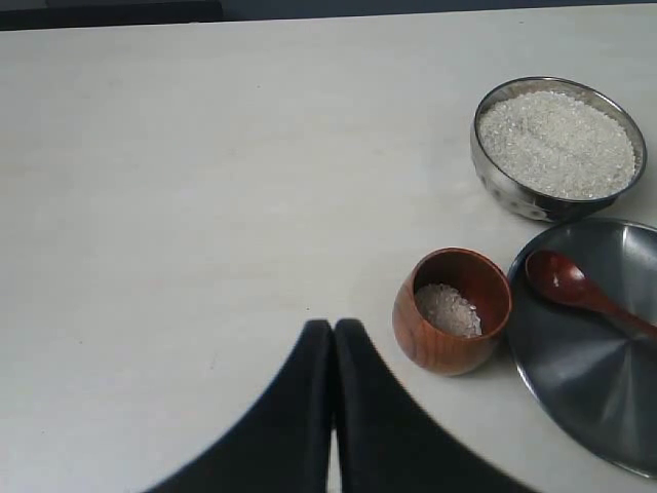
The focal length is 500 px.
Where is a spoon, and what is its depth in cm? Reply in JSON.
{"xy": [555, 276], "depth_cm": 41.2}
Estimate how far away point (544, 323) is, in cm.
39.4
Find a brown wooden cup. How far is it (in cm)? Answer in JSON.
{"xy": [438, 351], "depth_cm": 32.7}
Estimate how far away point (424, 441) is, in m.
0.069
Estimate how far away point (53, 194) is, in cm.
45.6
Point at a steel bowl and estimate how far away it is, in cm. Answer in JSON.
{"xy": [516, 197], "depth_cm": 40.7}
